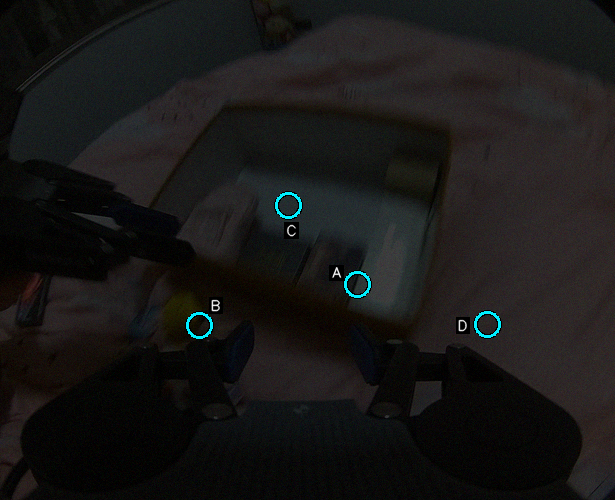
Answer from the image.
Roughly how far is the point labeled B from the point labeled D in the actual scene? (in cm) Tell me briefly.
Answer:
Roughly 28.5 cm.
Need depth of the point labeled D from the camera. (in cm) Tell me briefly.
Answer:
Depth: 17.0 cm.
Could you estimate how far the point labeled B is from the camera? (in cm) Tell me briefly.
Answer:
Roughly 30.7 cm from the viewpoint.
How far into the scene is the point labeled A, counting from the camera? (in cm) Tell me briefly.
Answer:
Close to 29.7 cm.
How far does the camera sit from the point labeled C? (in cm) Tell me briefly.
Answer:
That's 37.0 cm.
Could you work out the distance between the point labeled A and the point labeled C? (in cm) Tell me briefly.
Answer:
Around 14.4 cm, point to point.
